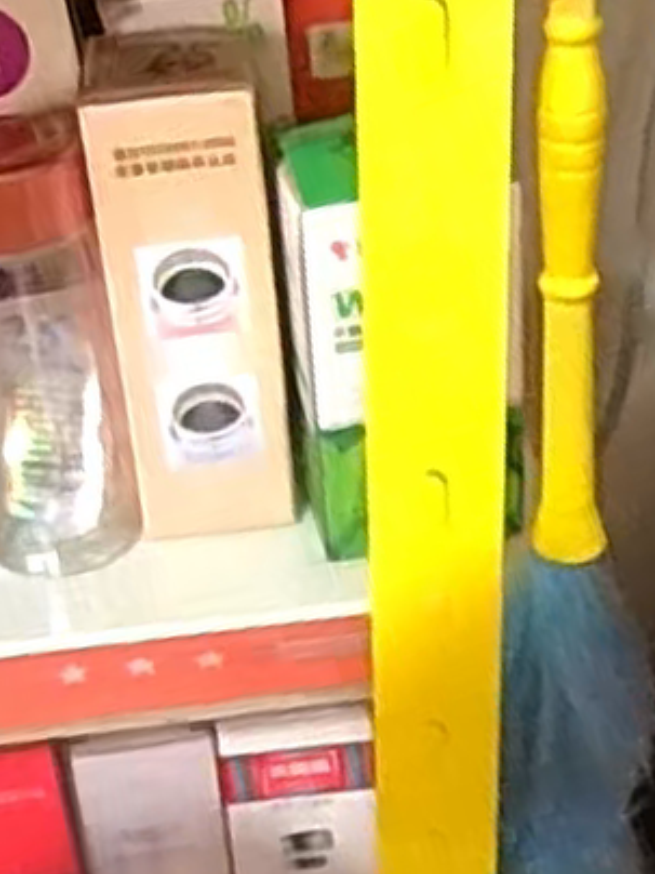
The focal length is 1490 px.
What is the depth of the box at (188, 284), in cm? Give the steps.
Opposite edges: (159, 33), (217, 535)
Actual size ≈ 19.4 cm
Apparent size = sqrt((217 - 159)^2 + (535 - 33)^2) = 505 px
Distance = focal length * actual size / apparent size = 1490 * 19.4 / 505 = 57.2 cm
